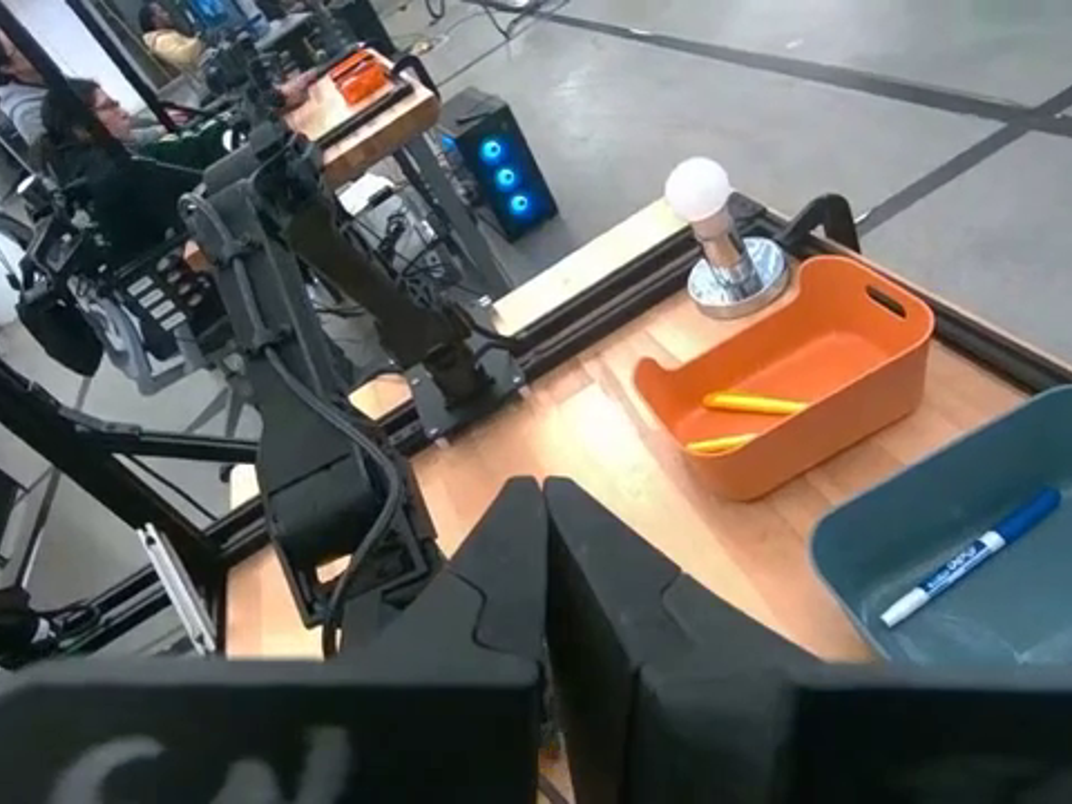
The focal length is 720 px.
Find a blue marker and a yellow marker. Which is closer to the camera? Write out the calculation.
Blue marker: at (1037, 510), depth ≈ 44.6 cm
Yellow marker: at (742, 403), depth ≈ 62.6 cm
Compare the depths: 44.6 < 62.6
Closer to the camera: blue marker
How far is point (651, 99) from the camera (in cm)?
335.2
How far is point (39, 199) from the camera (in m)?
2.05
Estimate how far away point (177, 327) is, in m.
2.19
